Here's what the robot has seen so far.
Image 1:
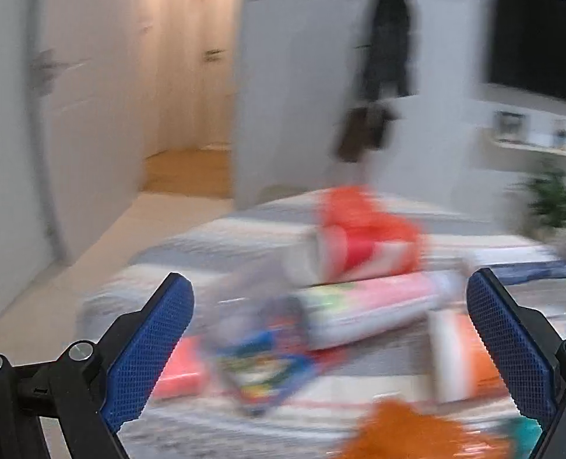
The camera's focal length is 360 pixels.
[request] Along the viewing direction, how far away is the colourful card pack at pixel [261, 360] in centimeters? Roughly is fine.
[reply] 27
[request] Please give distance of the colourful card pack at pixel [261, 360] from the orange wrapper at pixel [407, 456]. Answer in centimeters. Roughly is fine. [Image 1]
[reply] 13
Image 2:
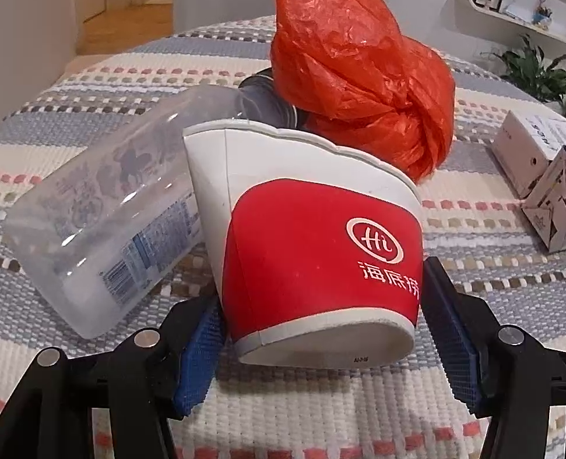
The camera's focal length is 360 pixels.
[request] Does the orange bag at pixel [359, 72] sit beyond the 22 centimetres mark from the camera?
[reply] No
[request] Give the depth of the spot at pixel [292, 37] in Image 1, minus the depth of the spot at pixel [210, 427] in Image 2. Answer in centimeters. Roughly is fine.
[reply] 153
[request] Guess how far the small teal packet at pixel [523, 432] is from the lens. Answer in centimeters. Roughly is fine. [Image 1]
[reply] 19
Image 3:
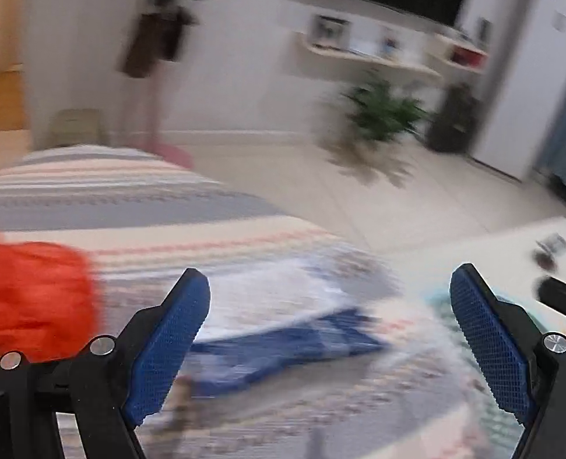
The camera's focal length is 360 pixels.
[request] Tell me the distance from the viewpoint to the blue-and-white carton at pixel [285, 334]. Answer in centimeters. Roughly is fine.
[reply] 20
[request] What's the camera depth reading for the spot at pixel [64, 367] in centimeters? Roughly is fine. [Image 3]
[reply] 7
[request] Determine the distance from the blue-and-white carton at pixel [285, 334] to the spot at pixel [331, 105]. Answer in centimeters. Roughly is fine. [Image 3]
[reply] 195
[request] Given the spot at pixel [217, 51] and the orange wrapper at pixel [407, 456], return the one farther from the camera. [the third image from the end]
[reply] spot at pixel [217, 51]
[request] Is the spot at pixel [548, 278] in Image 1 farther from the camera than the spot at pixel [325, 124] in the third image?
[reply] No
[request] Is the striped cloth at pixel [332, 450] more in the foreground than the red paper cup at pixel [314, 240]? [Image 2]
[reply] No
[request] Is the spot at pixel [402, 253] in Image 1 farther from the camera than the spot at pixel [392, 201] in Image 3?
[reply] No
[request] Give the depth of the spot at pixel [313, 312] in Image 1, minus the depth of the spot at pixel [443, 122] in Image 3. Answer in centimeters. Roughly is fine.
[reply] -196
